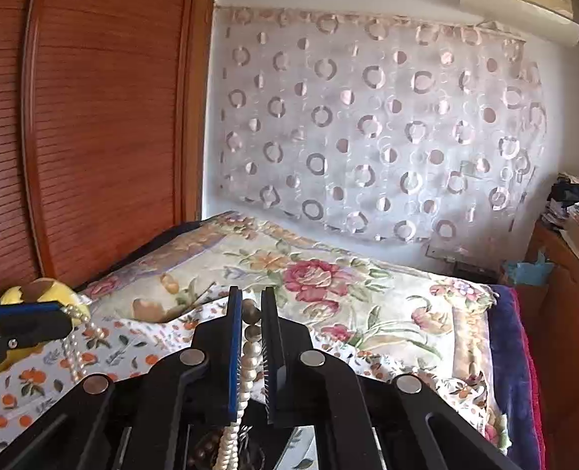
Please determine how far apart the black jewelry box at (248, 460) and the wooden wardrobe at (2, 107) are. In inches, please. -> 38.0
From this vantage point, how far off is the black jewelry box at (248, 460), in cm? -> 25.1
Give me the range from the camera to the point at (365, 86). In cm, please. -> 177.3
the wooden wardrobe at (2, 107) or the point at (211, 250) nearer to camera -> wooden wardrobe at (2, 107)
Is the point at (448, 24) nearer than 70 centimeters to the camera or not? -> No
